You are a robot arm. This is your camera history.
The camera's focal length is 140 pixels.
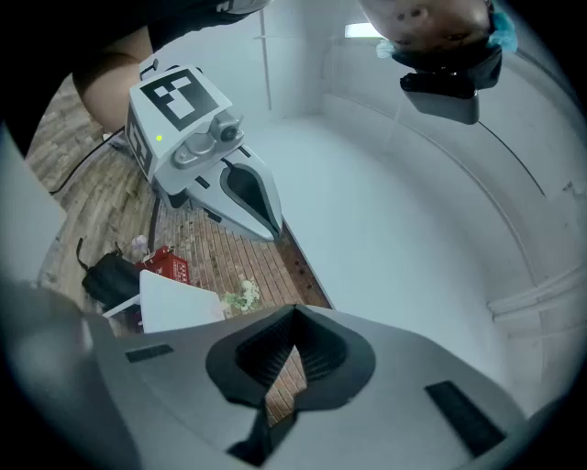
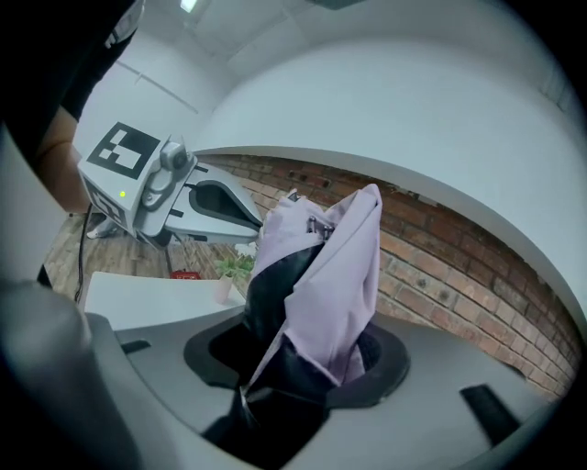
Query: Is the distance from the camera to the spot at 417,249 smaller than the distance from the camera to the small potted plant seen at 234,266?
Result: Yes
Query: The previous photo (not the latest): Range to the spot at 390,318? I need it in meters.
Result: 0.66
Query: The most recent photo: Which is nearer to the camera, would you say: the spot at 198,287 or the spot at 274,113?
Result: spot at 198,287
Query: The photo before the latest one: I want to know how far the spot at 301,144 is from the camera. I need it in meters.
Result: 1.57
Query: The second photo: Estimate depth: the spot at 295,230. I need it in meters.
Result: 0.08
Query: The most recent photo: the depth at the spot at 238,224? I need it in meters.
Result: 0.14
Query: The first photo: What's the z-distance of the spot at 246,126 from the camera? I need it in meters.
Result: 1.97
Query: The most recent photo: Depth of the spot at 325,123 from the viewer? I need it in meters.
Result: 0.42
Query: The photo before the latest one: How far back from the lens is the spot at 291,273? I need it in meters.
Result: 0.96
